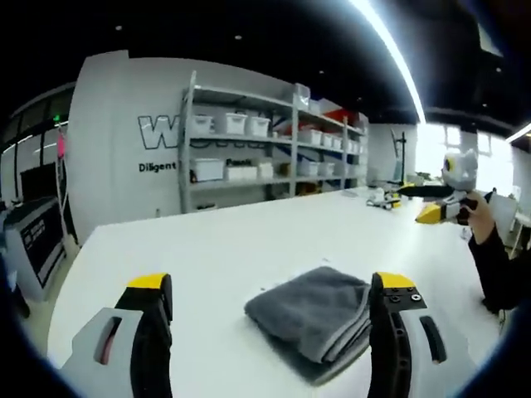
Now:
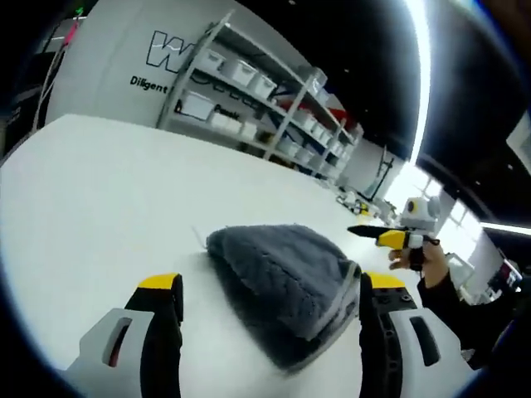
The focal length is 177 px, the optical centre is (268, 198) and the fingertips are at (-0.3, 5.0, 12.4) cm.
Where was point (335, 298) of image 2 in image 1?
[339, 329]
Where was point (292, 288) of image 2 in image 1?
[301, 333]
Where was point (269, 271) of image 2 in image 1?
[285, 323]
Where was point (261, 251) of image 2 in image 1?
[279, 310]
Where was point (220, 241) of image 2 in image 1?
[251, 309]
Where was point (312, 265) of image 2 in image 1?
[327, 304]
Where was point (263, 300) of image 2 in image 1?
[285, 342]
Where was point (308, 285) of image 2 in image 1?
[312, 327]
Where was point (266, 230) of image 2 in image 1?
[287, 287]
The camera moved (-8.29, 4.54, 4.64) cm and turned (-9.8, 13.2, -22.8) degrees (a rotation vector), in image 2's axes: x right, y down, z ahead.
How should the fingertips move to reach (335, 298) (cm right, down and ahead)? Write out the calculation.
In image 1: (339, 329)
Lens distortion: too large to triangulate
Estimated depth ≈ 13.2 cm
Right of the camera ≈ 6.0 cm
Down from the camera ≈ 9.0 cm
Offset = (right, down, depth) - fingertips = (6.0, 9.0, 13.2) - (-0.3, 5.0, 12.4) = (6.3, 4.0, 0.8) cm
Between the fingers? no
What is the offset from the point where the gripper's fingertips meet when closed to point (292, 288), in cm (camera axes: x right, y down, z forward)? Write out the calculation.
In image 1: (301, 333)
Lens distortion: too large to triangulate
Estimated depth ≈ 13.5 cm
Right of the camera ≈ 2.0 cm
Down from the camera ≈ 7.6 cm
Offset = (right, down, depth) - fingertips = (2.0, 7.6, 13.5) - (-0.3, 5.0, 12.4) = (2.3, 2.6, 1.1) cm
Between the fingers? no
